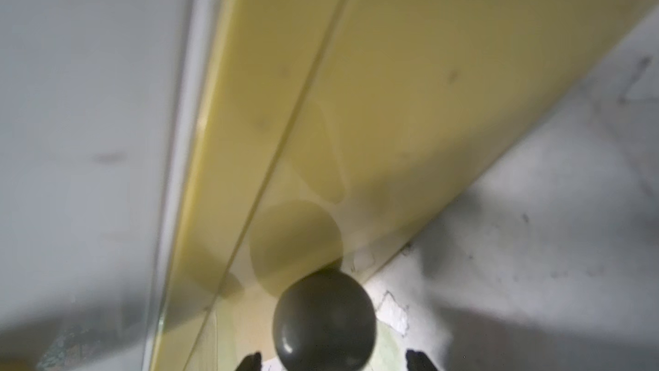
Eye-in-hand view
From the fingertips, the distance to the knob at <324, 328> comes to 2.6 cm.
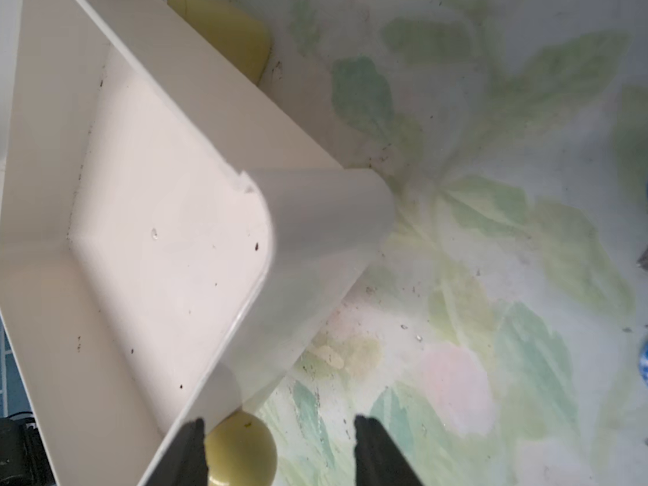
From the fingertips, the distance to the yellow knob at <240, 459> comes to 4.7 cm.
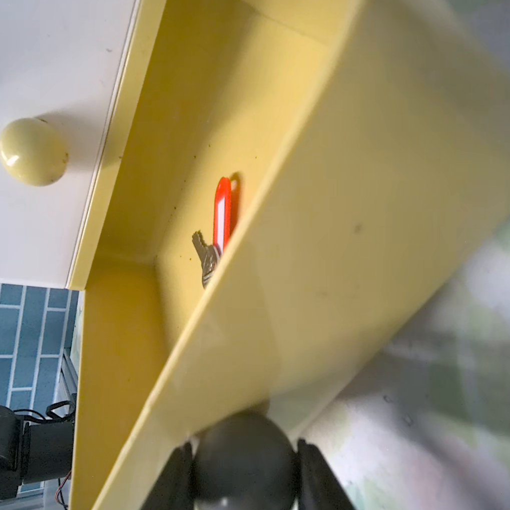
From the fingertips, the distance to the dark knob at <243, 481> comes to 1.8 cm.
